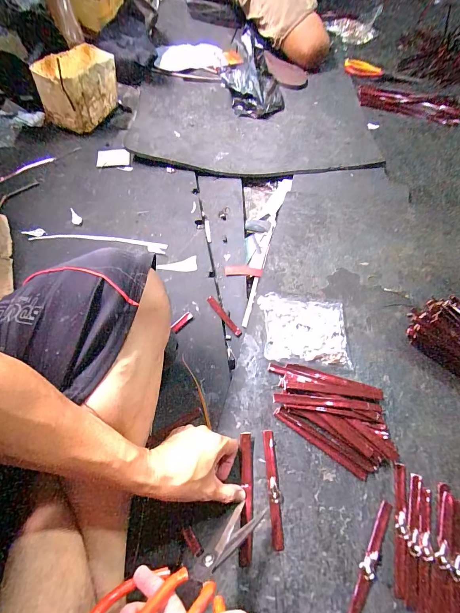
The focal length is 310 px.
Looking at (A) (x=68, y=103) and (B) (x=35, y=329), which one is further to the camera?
(A) (x=68, y=103)

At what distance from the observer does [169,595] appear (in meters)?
0.304

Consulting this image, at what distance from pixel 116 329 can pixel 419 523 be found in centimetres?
45.0

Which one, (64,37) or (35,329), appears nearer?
(35,329)

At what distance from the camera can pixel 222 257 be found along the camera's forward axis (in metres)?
0.599

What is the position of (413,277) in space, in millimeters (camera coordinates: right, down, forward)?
(340, -54, 566)

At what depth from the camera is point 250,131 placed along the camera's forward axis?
825 millimetres

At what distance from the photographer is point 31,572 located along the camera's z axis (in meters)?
0.311

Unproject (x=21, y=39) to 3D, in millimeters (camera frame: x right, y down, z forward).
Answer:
(-563, -724, 829)

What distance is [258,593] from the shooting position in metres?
0.368

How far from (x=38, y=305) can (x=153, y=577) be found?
1.016 ft

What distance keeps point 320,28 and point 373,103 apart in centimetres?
32.7

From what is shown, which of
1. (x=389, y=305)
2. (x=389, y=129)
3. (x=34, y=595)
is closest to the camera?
(x=34, y=595)

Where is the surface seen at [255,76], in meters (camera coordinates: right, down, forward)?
(0.072, -0.637, 0.849)

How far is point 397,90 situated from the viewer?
0.883 metres

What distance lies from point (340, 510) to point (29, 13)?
133.9 cm

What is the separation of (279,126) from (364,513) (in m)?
0.896

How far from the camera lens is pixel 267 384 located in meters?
0.481

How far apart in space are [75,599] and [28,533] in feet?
0.275

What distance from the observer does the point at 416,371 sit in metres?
0.495

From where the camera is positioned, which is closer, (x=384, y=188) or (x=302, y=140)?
(x=384, y=188)

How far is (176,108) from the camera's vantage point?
34.89 inches

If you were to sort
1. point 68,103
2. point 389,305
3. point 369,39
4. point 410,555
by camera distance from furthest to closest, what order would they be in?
1. point 369,39
2. point 68,103
3. point 389,305
4. point 410,555
